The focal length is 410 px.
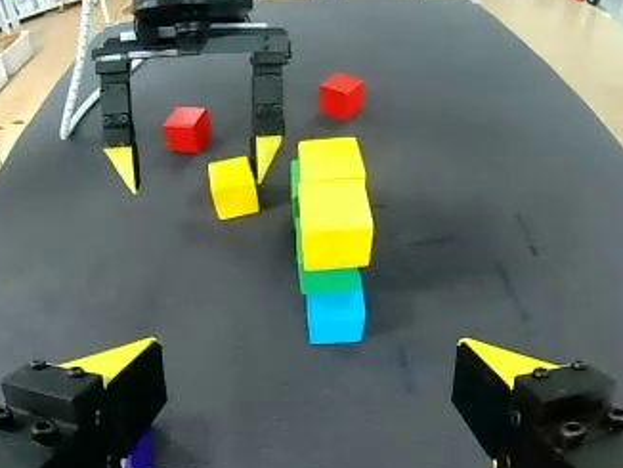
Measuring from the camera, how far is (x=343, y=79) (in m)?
0.358

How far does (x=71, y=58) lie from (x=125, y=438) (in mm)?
3084

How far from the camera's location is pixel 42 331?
0.231 metres

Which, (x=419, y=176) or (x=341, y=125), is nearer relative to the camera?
(x=419, y=176)

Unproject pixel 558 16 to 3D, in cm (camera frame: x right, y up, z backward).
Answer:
(207.1, 179.1, -254.9)

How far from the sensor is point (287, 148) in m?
0.340

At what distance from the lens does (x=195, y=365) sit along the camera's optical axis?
0.716ft

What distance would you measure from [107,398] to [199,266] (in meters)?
0.192

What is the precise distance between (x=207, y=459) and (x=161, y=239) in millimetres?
159

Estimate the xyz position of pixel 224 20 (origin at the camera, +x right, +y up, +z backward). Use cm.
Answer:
(-5.6, 13.3, -22.4)

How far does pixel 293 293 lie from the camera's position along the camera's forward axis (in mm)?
248

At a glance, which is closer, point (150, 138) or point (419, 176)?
point (419, 176)

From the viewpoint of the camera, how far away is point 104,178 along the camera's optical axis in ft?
1.072

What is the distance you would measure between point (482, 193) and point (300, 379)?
195 mm

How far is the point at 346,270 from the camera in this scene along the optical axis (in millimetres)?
198

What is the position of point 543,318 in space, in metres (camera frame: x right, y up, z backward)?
(0.146, -0.056, -0.222)

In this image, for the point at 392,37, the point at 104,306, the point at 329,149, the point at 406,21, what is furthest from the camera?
the point at 406,21

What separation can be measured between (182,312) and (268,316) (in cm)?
5.5

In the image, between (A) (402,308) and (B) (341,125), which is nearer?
(A) (402,308)

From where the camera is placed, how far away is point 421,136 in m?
0.341

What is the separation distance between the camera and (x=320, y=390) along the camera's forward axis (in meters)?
0.208

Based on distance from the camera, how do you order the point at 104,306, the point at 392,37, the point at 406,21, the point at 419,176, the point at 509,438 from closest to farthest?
1. the point at 509,438
2. the point at 104,306
3. the point at 419,176
4. the point at 392,37
5. the point at 406,21

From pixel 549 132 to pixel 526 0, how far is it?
347.2cm
